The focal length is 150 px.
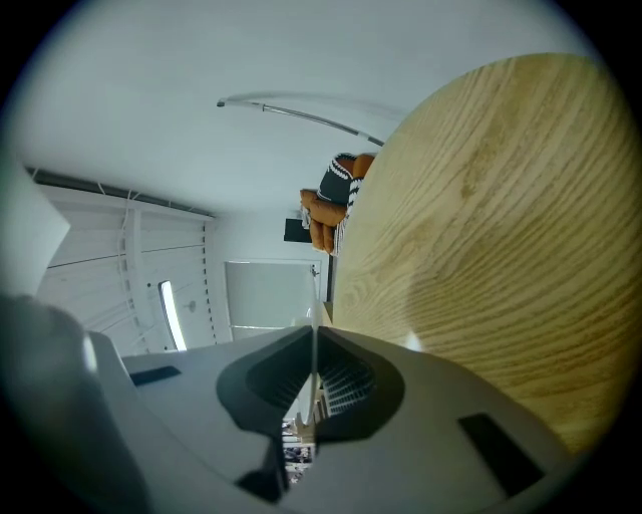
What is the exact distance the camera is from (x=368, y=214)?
0.851ft

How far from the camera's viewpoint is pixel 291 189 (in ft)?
4.672

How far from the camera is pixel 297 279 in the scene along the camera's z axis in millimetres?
3462

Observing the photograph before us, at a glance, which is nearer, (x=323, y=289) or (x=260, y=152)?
(x=260, y=152)

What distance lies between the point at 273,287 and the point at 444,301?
3.581m

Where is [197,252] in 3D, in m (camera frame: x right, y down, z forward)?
(-2.502, -0.030, 2.595)

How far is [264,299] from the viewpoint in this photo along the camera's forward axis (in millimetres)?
3410

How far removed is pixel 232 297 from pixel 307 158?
359.1 cm

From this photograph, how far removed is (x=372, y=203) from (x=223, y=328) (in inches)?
175.08

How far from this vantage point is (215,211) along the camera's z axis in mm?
2709

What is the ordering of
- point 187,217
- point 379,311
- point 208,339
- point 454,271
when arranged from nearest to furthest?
point 454,271 < point 379,311 < point 187,217 < point 208,339

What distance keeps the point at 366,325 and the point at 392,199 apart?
19.7 cm

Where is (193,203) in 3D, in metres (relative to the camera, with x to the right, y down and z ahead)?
(-1.953, -0.783, 1.868)

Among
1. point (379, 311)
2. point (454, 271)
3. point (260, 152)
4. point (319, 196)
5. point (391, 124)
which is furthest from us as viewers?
point (319, 196)

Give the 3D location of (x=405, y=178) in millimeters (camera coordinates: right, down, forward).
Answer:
(104, -91, 156)

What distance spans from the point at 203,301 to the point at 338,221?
3.368 m

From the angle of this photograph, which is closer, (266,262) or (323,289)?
(266,262)

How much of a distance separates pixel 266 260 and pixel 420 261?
3.317 m

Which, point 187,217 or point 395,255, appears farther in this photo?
point 187,217

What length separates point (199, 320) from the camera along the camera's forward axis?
2.567 meters

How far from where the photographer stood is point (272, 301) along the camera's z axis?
3447 millimetres

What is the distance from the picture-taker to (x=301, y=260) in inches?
131.09

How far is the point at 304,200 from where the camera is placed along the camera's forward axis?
4.851 ft
